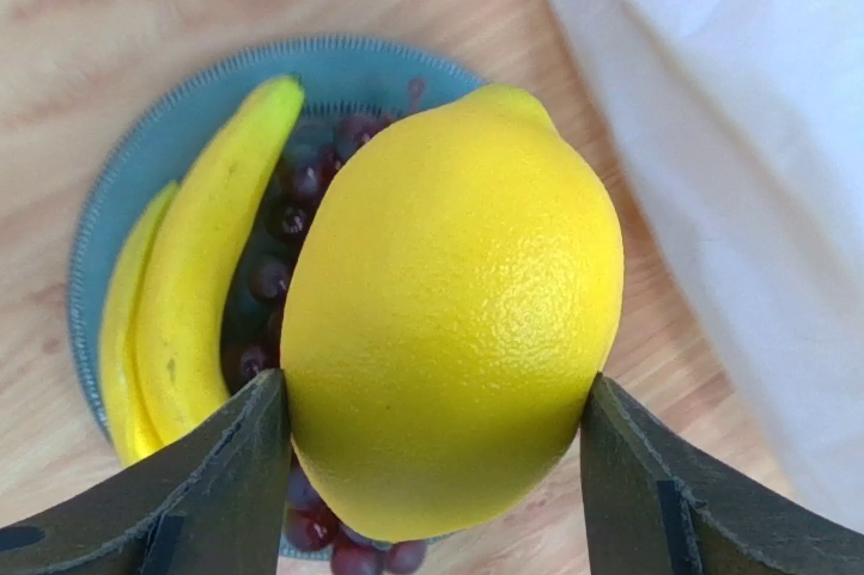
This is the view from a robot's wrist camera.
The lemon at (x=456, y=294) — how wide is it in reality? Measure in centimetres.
5.6 centimetres

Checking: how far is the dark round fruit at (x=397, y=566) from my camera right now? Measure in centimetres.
29.8 centimetres

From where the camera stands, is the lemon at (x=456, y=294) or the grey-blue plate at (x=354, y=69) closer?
the lemon

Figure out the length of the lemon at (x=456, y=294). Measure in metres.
0.089 metres

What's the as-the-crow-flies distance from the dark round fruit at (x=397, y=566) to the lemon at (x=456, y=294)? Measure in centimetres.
20.2 centimetres

